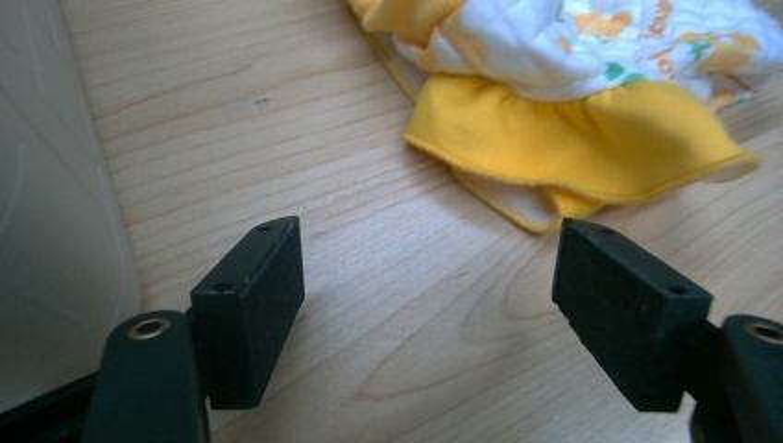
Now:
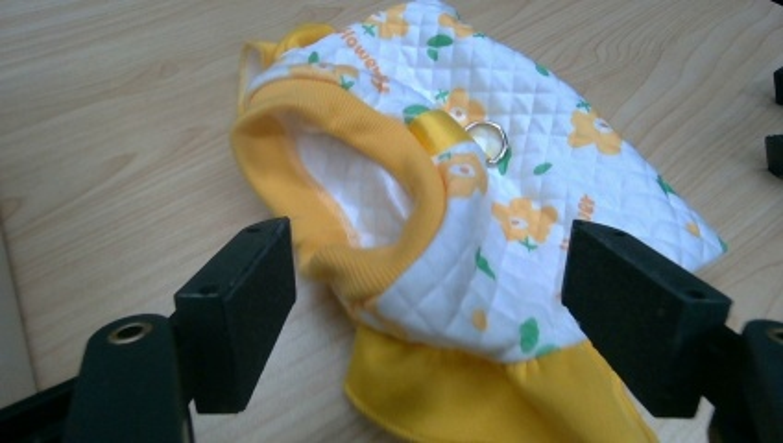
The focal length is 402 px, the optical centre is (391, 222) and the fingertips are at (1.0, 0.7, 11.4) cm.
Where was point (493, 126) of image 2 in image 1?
out of view
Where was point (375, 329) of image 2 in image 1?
[448, 71]
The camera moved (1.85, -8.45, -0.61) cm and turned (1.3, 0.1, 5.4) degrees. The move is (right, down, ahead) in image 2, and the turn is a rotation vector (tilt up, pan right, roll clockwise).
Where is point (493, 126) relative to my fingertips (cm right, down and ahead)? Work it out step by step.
Match in image 1: out of view, so can't triangulate
Depth by eye ≈ 20.1 cm
Right of the camera = (x - centre x) · depth / focal length = (493 - 391) · 20.1 / 402 = 5.1 cm
Down from the camera = (y - centre y) · depth / focal length = (126 - 222) · 20.1 / 402 = -4.8 cm
From the fingertips = (right, down, depth) - fingertips = (5.1, -4.8, 20.1) - (1.0, 0.7, 11.4) = (4.1, -5.5, 8.7) cm
Between the fingers? no
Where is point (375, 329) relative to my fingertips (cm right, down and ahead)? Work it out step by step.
Match in image 1: (448, 71)
Lens distortion: small
Without the rotation = (448, 71) rotated by (-1.3, -0.1, -5.4) degrees = (433, 77)
Shift in y = 77 - 329 = -252 px
Pixels from centre = 77 - 222 = -145 px
Depth = (focal length · move down - pixels from centre · move ahead) / shift = (402 · (-8.45) - (-145) · (-0.61)) / (-252) = (-3396.9 - 88.45) / (-252) = -3485.35 / (-252) = 13.8 cm
Right of the camera = (x - centre x) · depth / focal length = (375 - 391) · 13.8 / 402 = -0.5 cm
Down from the camera = (y - centre y) · depth / focal length = (329 - 222) · 13.8 / 402 = 3.7 cm
From the fingertips = (right, down, depth) - fingertips = (-0.5, 3.7, 13.8) - (1.0, 0.7, 11.4) = (-1.5, 3.0, 2.4) cm
Between the fingers? no
